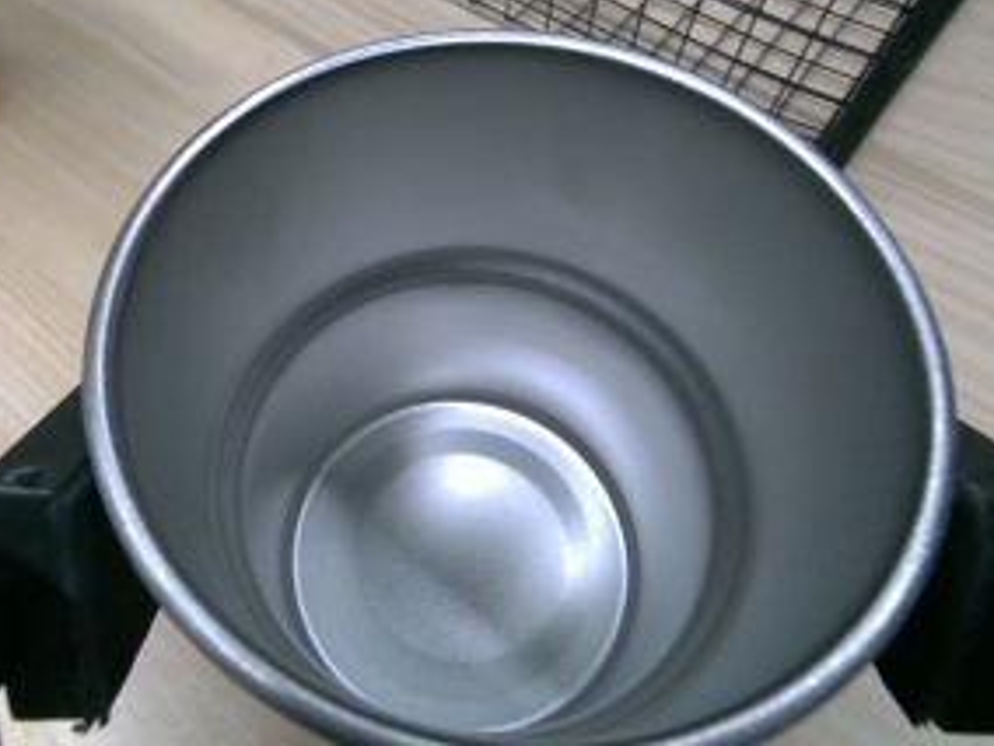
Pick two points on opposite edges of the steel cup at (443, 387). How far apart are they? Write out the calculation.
Physical size ~ 7.5 cm
Endpoints: (85, 387), (946, 387)
Apparent size = 946 - 85 = 861 px
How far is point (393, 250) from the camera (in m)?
0.105
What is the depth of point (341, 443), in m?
0.128
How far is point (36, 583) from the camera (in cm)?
6.8
